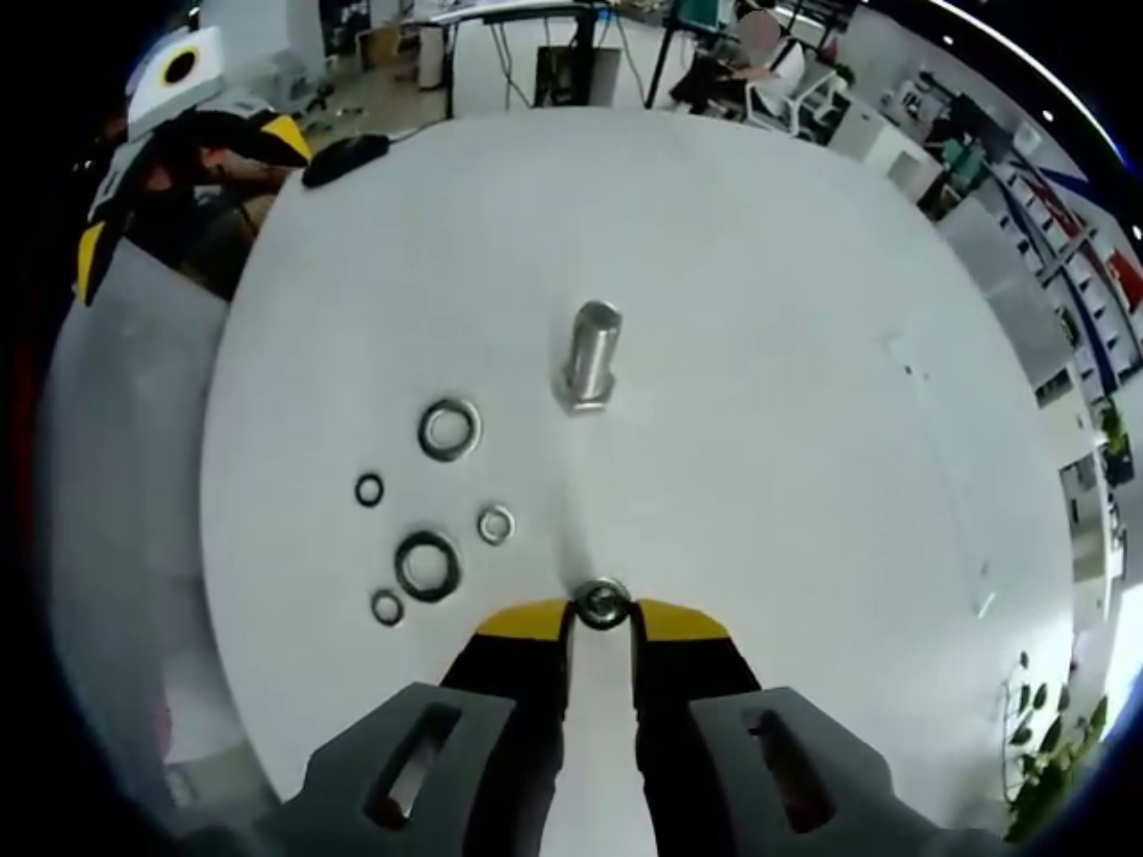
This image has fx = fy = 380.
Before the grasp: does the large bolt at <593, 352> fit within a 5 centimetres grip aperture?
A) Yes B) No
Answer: A) Yes
